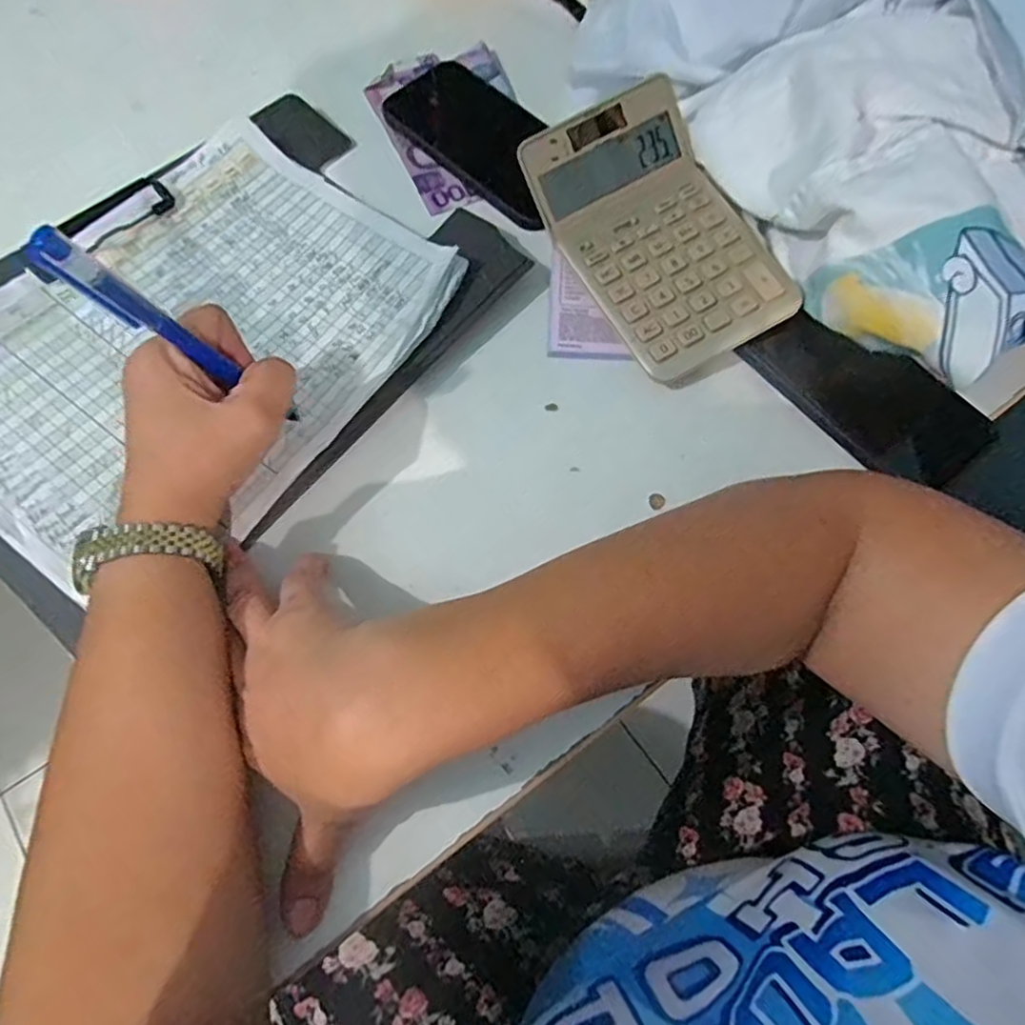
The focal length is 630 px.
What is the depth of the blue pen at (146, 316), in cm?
30.5
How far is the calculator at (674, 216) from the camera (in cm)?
39.2
